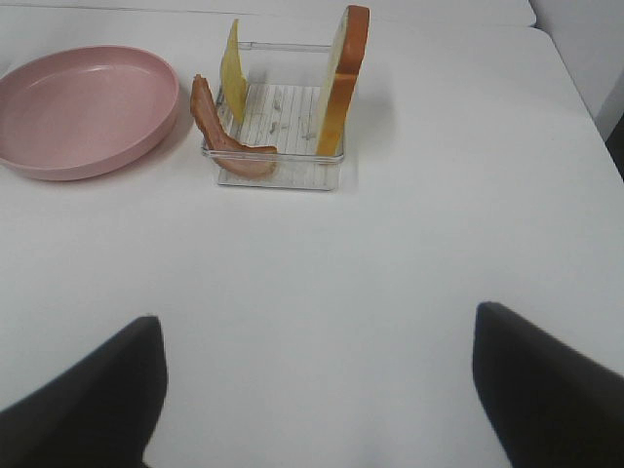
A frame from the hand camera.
In the gripper's forward direction, the gap from the tips to the yellow cheese slice located at 232,80 measures 44.2 centimetres.
The left-right offset of the bread located at 349,41 with respect to the end effector is 3.9 centimetres to the right.
Compared with the fingertips, the yellow cheese slice located at 232,80 sits off to the side by 7.6 centimetres to the left.
Looking down the gripper's axis, the fingertips are behind the bread located at 349,41 by 34.5 centimetres.
From the hand camera's perspective, the bread located at 349,41 is offset from the gripper centerline by 6.3 centimetres up.
